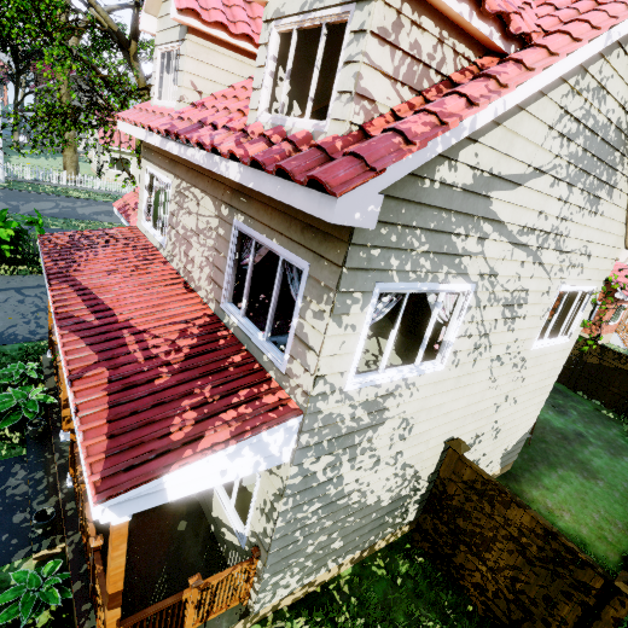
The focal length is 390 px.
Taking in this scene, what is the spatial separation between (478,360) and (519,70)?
428 cm

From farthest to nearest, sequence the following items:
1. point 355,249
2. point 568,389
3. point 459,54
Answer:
1. point 568,389
2. point 459,54
3. point 355,249

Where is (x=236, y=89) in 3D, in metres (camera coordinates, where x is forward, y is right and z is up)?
(7.00, -1.39, 4.04)

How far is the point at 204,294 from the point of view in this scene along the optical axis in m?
6.64

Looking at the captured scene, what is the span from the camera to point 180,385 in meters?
4.71

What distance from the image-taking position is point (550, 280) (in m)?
6.73

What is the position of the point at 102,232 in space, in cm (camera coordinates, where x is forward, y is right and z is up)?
(951, -504, 195)

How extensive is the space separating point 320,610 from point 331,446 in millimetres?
3251

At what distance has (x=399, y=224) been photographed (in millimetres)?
3958

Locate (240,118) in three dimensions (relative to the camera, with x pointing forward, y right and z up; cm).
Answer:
(529, -98, 266)

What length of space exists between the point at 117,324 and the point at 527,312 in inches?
266

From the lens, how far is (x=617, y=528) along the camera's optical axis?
929 centimetres

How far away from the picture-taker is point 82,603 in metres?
5.40

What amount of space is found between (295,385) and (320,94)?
410 cm

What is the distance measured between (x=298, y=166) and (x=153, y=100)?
691 cm

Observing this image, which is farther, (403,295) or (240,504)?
(240,504)

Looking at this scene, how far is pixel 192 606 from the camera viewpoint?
198 inches

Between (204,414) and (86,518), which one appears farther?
(86,518)

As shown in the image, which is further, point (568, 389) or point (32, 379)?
point (568, 389)

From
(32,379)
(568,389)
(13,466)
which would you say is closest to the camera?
(13,466)

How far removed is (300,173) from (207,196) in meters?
3.42

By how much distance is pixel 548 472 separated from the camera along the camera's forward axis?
1076 centimetres

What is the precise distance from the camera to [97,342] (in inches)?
213
